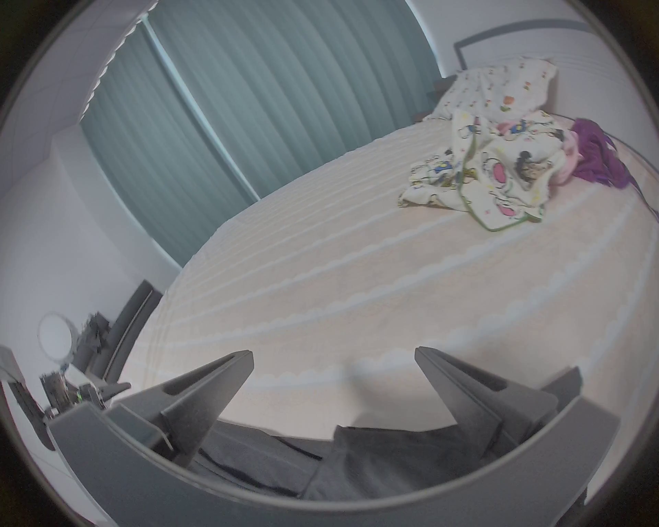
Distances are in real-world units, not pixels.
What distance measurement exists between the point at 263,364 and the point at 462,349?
20.8cm

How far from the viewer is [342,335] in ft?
0.573

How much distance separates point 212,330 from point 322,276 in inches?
9.67

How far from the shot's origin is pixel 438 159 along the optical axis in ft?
0.956

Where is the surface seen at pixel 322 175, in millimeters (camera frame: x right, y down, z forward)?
(-30, -407, 769)

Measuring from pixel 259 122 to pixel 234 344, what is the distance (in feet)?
4.858

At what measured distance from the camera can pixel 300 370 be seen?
0.166 m

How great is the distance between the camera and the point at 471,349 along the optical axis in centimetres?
10.7

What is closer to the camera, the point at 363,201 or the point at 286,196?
the point at 363,201

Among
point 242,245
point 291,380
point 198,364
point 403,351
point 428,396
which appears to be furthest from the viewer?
point 242,245

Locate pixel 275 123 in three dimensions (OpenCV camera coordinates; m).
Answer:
(-0.396, -1.042, 1.070)

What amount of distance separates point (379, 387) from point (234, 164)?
166.6 cm

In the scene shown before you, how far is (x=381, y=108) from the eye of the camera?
3.293 feet

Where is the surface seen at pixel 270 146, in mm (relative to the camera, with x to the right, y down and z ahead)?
(-453, -906, 1182)

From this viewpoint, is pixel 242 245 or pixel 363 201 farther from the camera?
pixel 242 245

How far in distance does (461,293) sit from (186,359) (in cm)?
45.3

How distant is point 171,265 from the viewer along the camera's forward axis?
1821mm

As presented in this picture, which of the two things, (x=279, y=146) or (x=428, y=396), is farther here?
(x=279, y=146)

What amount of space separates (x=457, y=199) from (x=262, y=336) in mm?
333

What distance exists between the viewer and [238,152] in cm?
118.7

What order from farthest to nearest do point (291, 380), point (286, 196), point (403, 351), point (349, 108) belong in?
1. point (349, 108)
2. point (286, 196)
3. point (291, 380)
4. point (403, 351)

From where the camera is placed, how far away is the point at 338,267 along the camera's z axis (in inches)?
10.03

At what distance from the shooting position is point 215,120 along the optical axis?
995 mm
